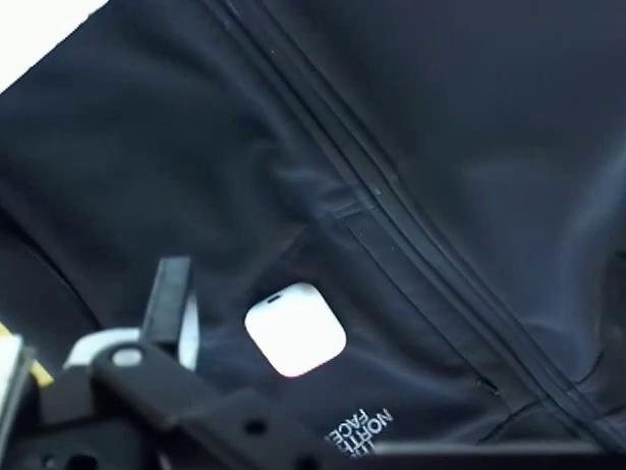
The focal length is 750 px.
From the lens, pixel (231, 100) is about 363 millimeters away.
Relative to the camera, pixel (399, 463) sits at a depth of 87 millimeters.
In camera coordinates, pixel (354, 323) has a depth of 426 millimeters.
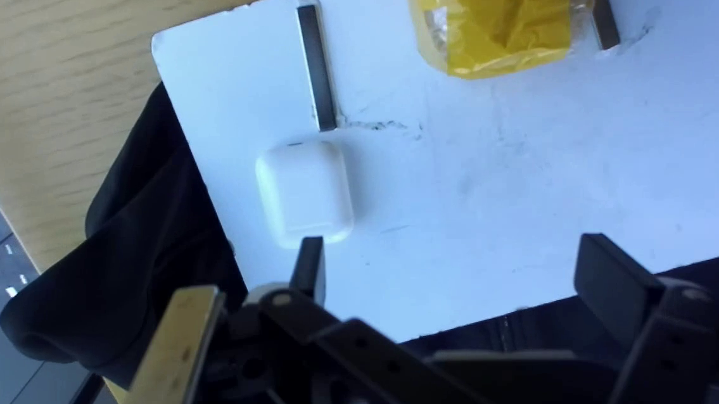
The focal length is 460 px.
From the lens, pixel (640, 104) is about 242 millimeters away.
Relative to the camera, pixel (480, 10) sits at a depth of 166 millimeters.
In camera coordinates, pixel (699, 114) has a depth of 247 millimeters.
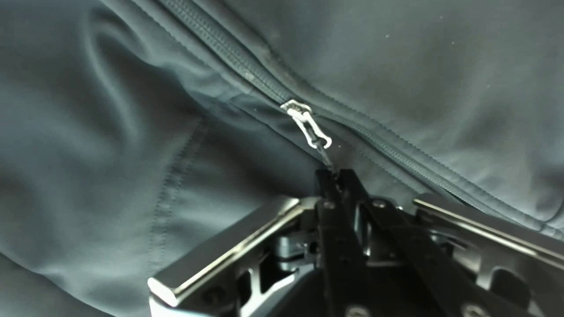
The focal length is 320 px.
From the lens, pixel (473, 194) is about 185 millimeters away.
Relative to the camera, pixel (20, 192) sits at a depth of 158 millimeters.
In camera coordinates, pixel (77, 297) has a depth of 186 millimeters.
